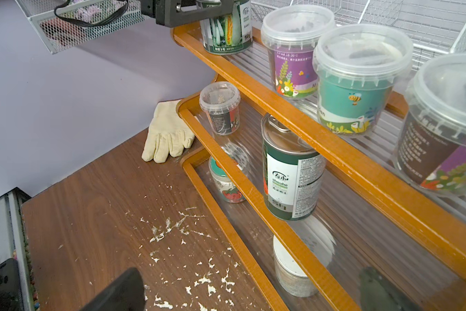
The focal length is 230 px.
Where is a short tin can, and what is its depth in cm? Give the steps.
Location: (293, 164)
Opposite edges: (263, 168), (325, 165)
Apparent span = √((325 - 263)² + (168 - 165)²) = 62 px
Physical span ≈ 6.5 cm
Depth = focal length × physical span / apparent span = 230 × 6.5 / 62 = 24.1 cm
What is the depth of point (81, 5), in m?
0.409
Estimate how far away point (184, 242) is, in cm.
46.1
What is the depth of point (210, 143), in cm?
40.3
